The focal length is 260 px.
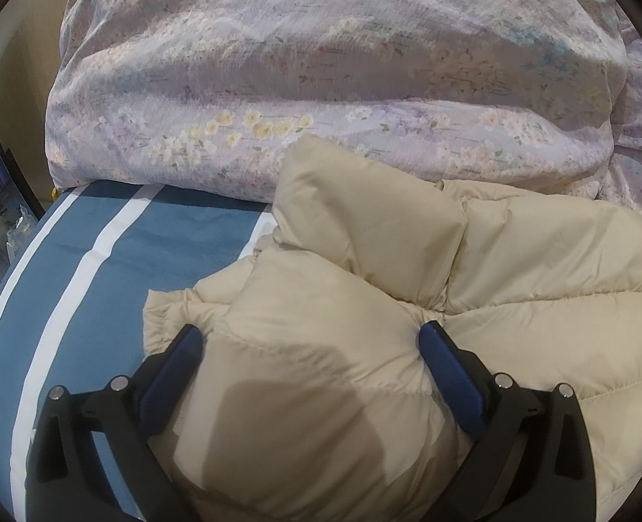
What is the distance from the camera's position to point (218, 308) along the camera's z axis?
115 millimetres

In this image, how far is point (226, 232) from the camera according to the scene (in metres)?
0.159

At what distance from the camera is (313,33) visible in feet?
0.344

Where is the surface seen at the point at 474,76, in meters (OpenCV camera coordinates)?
(0.091, -0.106, 0.106)

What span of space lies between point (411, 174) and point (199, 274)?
13.1cm

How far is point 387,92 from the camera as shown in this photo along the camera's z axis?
12.6 centimetres

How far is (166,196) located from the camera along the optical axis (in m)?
0.180

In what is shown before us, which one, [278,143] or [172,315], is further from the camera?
[278,143]

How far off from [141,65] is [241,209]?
0.138m

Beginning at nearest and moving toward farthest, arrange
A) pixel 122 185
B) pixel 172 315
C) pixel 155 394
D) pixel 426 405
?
pixel 155 394 → pixel 426 405 → pixel 172 315 → pixel 122 185

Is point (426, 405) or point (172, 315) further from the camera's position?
point (172, 315)

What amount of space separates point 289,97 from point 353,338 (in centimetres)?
13.5

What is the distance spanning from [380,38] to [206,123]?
0.118m

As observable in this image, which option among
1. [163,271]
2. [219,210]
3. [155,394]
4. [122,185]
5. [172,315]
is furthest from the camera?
[122,185]

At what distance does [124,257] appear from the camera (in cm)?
14.4

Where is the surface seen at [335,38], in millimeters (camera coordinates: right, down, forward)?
(9, -120, 106)

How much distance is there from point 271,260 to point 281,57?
115 millimetres

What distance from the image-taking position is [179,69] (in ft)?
0.392

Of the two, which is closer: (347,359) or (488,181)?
(347,359)

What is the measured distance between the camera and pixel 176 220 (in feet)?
0.541

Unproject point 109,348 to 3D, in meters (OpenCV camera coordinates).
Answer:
(-0.118, 0.050, 0.107)

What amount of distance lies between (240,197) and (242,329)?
4.09 inches

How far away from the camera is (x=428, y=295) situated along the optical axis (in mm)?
115
